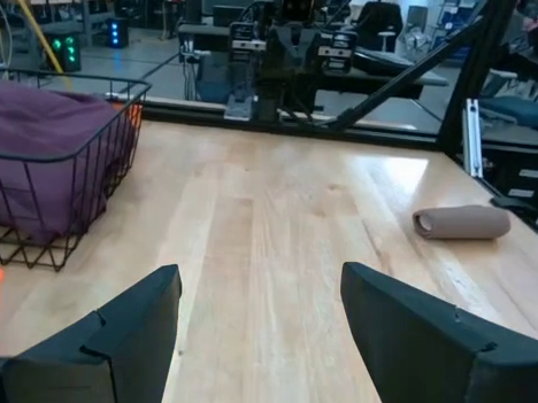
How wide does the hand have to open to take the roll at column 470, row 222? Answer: 37 millimetres
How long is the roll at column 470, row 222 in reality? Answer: 111 millimetres
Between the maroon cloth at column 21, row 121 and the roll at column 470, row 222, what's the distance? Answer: 536 millimetres
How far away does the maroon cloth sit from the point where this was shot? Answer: 421 millimetres
